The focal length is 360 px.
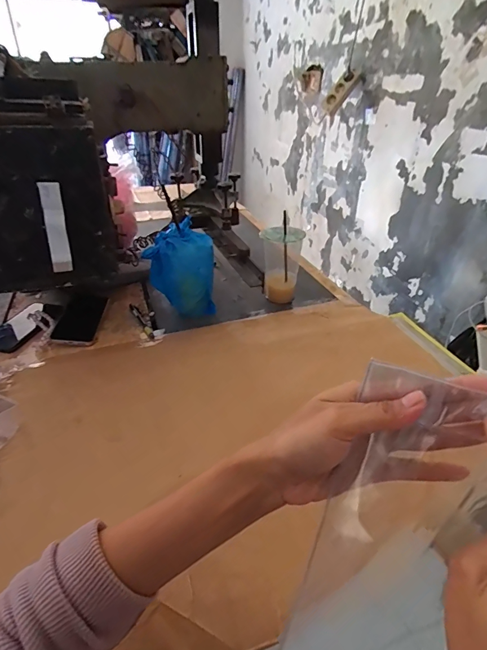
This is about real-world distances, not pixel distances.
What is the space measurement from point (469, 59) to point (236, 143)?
71.05 inches

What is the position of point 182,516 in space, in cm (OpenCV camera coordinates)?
(-4.1, 12.9, 24.5)

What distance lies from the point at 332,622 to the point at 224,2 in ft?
9.729

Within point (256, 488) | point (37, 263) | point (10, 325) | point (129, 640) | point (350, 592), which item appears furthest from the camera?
point (350, 592)

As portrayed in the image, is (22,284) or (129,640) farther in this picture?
(22,284)

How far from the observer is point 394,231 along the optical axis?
1288 mm

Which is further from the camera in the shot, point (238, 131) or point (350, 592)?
point (238, 131)

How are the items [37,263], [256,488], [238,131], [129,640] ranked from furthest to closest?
[238,131]
[37,263]
[129,640]
[256,488]

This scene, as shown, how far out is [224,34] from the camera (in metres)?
2.304

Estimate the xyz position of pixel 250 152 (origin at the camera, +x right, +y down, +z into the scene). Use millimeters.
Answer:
(47, -1160, 2456)

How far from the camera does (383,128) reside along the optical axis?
1237 millimetres

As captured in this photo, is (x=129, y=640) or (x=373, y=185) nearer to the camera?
(x=129, y=640)

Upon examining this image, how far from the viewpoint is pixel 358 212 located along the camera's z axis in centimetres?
145.8

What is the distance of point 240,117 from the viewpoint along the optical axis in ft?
8.025

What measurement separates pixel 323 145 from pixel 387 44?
46.8 centimetres

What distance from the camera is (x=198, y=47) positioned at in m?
0.728

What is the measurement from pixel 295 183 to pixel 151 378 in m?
1.642

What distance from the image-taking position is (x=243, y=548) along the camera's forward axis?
0.393 meters

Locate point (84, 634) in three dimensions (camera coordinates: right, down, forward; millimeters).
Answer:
(-105, 205, 241)

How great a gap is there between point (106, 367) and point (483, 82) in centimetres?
109.6

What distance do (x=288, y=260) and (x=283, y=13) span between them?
5.432ft

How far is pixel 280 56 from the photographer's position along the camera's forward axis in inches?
72.20

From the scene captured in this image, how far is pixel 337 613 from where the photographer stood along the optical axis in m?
0.995
